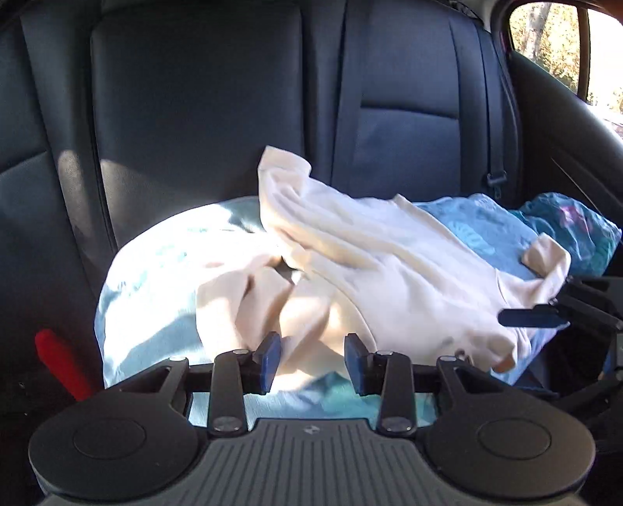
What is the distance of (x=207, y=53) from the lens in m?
0.24

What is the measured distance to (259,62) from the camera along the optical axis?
269 mm

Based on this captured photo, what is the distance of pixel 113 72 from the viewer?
202 mm

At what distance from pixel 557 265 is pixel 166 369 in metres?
0.47

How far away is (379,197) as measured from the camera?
47.5 cm

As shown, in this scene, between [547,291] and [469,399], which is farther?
[547,291]

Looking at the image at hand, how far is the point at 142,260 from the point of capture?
0.876 feet

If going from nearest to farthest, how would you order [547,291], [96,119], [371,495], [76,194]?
[371,495], [96,119], [76,194], [547,291]

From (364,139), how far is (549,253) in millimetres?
345

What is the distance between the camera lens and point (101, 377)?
369mm

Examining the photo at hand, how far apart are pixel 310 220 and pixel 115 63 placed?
288mm

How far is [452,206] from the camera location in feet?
1.52

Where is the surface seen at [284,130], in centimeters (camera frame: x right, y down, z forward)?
(-3.4, -17.0, 32.3)

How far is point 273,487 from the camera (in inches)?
1.65

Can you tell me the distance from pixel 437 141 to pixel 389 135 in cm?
12.5

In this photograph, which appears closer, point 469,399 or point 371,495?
point 371,495

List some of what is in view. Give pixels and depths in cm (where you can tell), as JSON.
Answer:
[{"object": "cream garment", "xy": [362, 273]}, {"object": "red belt buckle", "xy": [62, 362]}, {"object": "seat belt latch", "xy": [497, 179], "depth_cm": 52.8}, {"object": "teal patterned cloth", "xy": [572, 230]}, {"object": "black seat backrest", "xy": [195, 117], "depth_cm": 26.8}, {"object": "pale blue patterned cloth", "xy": [156, 280], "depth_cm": 26.0}]

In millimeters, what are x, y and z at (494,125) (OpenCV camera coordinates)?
(395, -312, 477)
